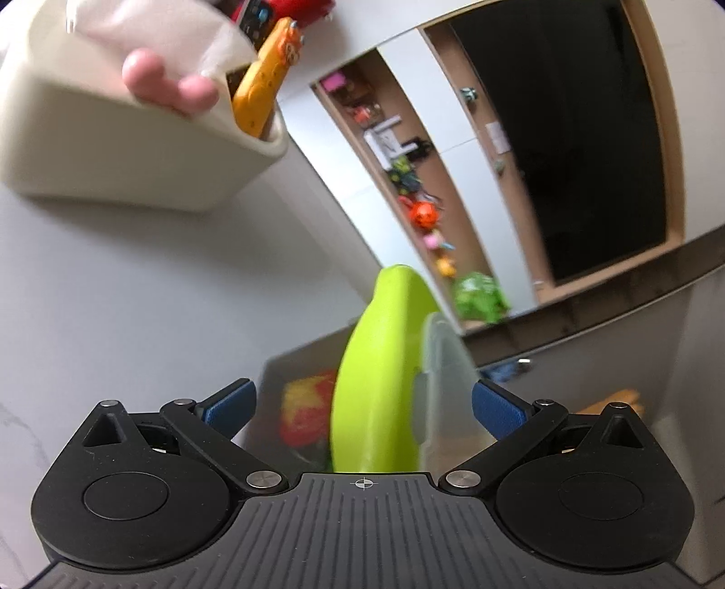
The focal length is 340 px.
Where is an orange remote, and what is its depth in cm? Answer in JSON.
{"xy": [253, 103], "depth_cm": 21.8}
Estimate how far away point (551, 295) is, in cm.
191.1
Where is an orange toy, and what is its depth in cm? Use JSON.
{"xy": [424, 215], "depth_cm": 173.7}
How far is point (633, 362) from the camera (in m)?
2.195
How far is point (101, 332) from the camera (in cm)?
15.5
